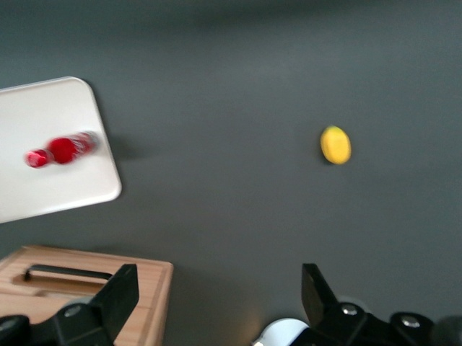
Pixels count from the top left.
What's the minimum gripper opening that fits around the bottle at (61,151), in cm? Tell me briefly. The bottle at (61,151) measures 4.7 cm across.
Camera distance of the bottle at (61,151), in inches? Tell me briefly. From the viewpoint of this photo, the bottle at (61,151) is 18.2 in away.
